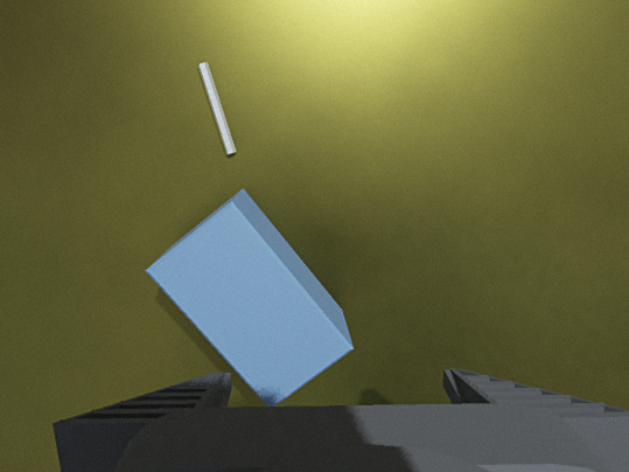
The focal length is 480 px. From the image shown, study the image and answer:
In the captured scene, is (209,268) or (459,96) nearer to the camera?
(209,268)

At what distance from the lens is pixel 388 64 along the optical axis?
0.743ft

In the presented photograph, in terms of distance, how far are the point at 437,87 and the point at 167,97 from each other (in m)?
0.126

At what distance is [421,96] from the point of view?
230 millimetres

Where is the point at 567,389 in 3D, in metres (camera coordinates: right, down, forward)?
(0.139, 0.084, 0.266)

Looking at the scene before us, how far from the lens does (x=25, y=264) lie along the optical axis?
0.237m

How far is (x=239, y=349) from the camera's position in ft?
0.655

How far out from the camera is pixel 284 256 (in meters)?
0.207

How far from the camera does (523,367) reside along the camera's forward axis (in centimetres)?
26.2

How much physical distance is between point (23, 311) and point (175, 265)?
0.360 ft

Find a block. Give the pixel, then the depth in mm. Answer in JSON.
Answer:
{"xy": [253, 299], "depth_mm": 196}

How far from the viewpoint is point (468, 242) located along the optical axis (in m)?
0.246

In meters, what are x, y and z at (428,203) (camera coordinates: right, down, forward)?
(0.057, -0.016, 0.241)

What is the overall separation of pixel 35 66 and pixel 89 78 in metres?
0.024

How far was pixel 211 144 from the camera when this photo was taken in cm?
23.0

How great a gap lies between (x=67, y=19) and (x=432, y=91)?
0.557ft
